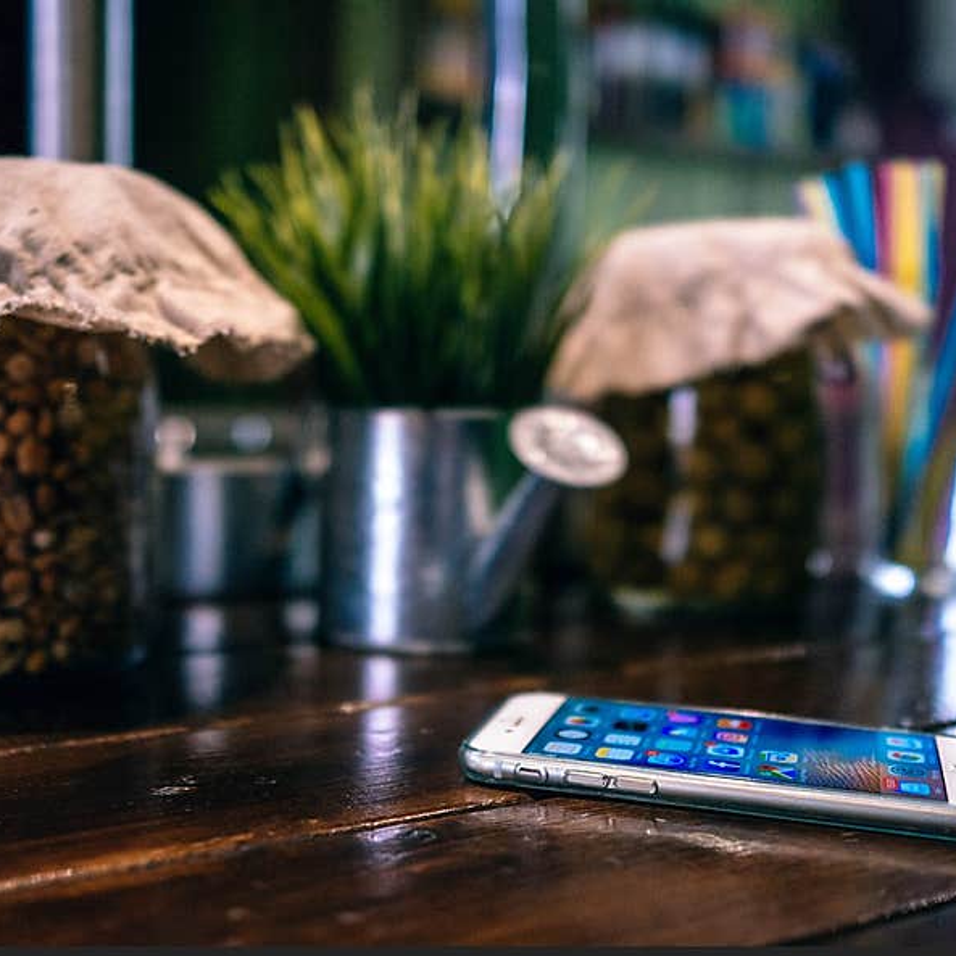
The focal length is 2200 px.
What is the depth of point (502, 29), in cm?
89.4
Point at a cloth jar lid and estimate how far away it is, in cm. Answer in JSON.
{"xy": [24, 265], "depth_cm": 65.0}
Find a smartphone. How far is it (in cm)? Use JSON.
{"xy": [752, 764], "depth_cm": 59.0}
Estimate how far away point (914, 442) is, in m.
0.91
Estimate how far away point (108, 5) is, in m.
0.82
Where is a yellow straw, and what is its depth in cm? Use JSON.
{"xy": [911, 284], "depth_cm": 90.2}
